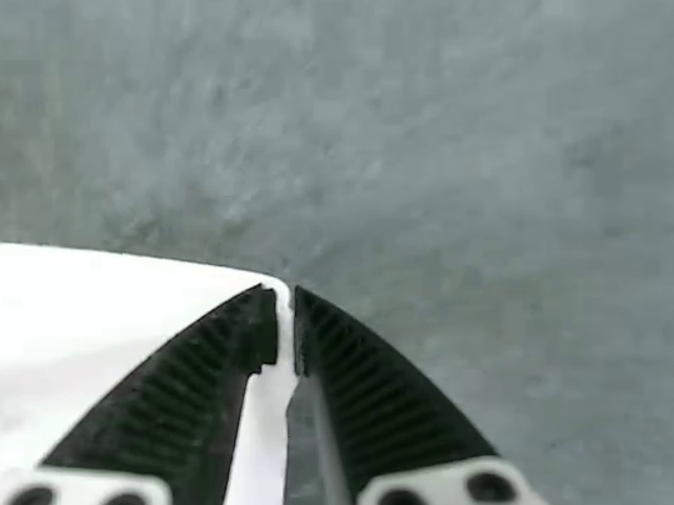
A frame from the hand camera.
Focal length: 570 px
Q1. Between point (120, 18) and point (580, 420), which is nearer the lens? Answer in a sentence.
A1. Depth-wise, of point (580, 420) and point (120, 18), the nearer is point (120, 18).

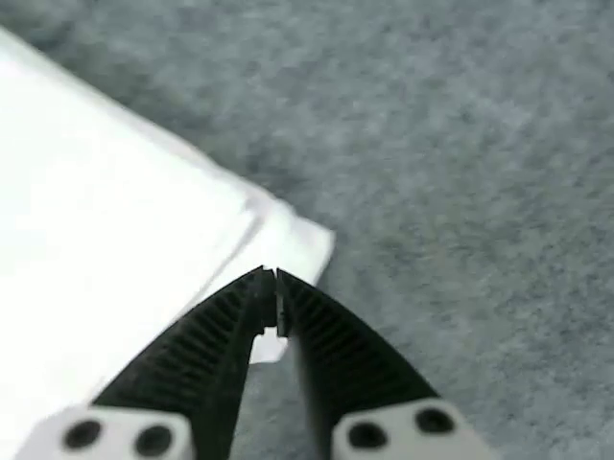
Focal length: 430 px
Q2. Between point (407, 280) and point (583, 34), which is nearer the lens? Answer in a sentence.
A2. Depth-wise, of point (583, 34) and point (407, 280), the nearer is point (583, 34).

